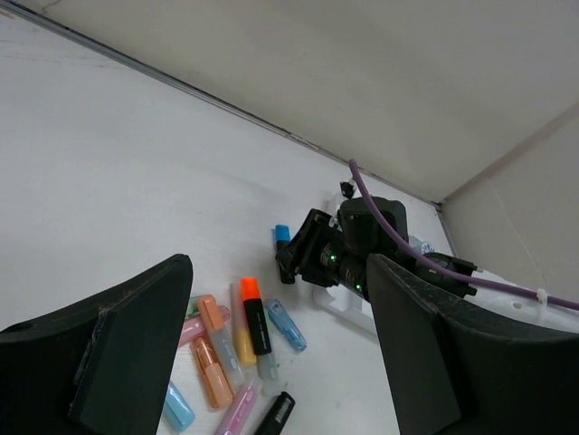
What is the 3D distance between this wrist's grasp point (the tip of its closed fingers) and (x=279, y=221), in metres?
0.484

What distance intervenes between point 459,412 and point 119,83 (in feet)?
2.216

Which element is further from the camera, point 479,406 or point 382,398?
point 382,398

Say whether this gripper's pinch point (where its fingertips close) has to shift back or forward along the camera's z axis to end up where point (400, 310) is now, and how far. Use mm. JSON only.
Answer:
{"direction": "back", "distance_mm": 46}

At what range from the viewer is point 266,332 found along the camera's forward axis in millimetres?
466

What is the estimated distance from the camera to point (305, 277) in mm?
500

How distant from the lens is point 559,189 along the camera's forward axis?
0.824 metres

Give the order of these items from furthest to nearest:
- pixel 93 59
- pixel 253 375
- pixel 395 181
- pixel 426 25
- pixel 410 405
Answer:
pixel 395 181 → pixel 426 25 → pixel 93 59 → pixel 253 375 → pixel 410 405

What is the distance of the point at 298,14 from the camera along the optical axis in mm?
619

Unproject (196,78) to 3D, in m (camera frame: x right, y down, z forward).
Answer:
(-0.189, -0.285, 0.698)

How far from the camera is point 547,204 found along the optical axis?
2.757 feet

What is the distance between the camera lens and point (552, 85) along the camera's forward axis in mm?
781

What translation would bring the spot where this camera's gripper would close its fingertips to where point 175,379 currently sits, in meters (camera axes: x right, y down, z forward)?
(-0.127, 0.161, 0.250)

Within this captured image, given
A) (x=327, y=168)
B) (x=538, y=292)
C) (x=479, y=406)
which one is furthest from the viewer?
(x=327, y=168)

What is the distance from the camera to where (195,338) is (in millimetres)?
432

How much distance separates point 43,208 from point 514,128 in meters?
0.990

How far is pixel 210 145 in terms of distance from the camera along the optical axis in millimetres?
639

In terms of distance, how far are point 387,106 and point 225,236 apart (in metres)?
0.489

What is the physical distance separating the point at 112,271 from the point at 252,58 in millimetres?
472

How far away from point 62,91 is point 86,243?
0.853 ft

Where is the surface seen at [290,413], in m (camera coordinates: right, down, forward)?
(-0.001, 0.247, 0.455)

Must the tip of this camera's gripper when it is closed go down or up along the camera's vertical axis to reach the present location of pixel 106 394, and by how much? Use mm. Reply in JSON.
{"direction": "down", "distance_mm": 24}

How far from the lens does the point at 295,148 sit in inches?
31.12

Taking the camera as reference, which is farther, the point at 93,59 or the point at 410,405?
the point at 93,59

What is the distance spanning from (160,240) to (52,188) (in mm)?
143

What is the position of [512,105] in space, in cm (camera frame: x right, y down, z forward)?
(51.4, -27.2, 81.6)

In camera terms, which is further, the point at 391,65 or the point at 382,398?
the point at 391,65
